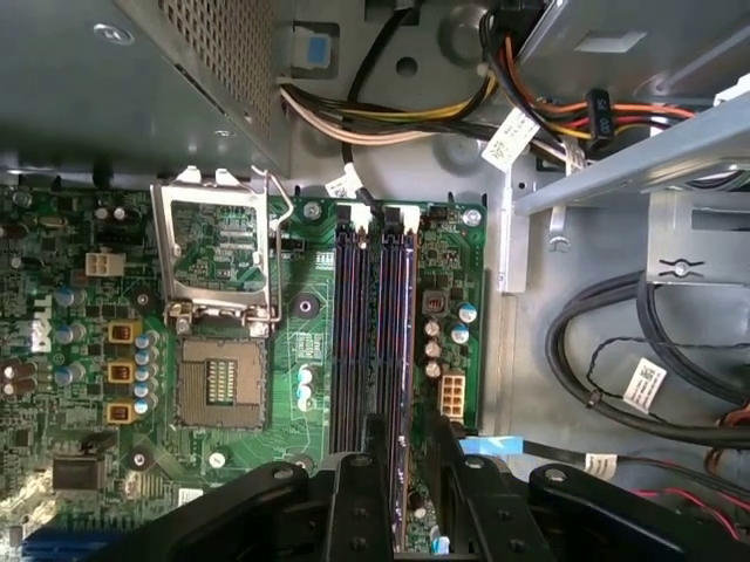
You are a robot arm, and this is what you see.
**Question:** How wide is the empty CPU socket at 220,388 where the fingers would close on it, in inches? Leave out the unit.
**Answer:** 1.6

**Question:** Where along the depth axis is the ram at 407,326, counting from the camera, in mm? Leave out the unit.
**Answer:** 200

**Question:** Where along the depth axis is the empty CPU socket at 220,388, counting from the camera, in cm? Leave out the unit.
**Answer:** 21.3

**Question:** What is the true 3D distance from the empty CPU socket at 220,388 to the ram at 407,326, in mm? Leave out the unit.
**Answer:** 91

